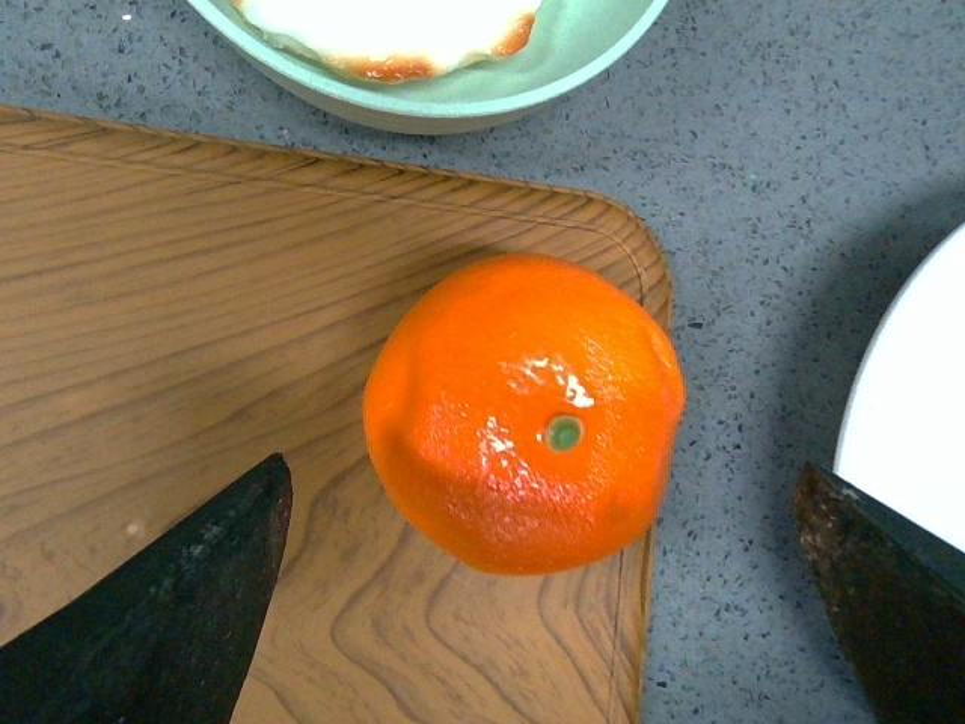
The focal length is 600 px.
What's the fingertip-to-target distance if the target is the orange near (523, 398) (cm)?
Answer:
Roughly 2.2 cm.
